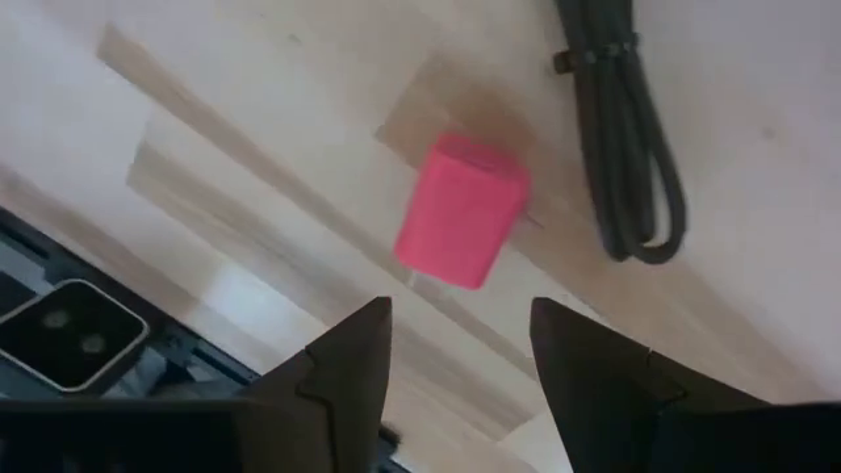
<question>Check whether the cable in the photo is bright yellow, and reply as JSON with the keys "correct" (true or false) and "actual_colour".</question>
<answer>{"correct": false, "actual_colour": "black"}</answer>
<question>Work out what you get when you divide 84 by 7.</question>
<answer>84 divided by 7 is 12.</answer>
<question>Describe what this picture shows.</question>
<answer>A black two-fingered gripper is positioned over a light wood-patterned surface with a small pink block-like object and a folded black cable on it, and part of some dark equipment shows at the lower left.</answer>
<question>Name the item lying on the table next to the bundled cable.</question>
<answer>a small pink block-shaped object</answer>
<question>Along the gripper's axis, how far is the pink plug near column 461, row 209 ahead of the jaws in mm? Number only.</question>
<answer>27</answer>
